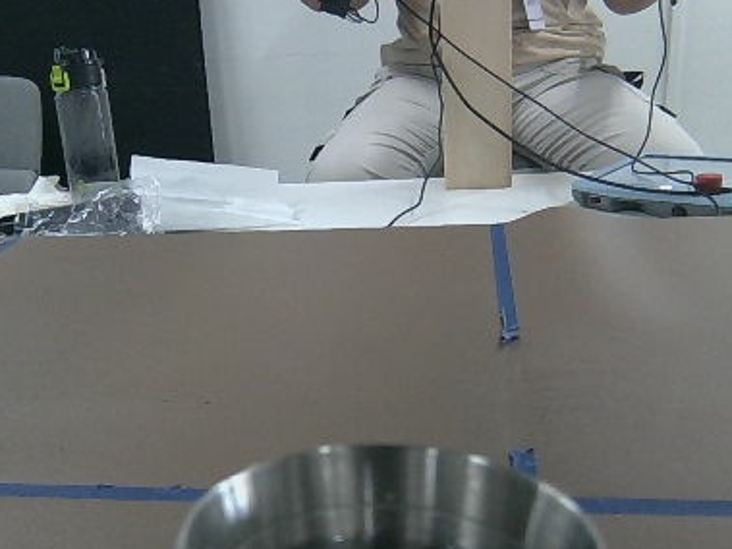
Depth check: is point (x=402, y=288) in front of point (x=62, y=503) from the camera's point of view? no
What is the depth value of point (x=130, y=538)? 31.4 cm
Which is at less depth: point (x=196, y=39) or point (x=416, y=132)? point (x=416, y=132)
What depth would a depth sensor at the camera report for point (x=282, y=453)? 37.4 cm
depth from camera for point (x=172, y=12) 243.1 cm
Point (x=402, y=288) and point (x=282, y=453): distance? 21.3 cm
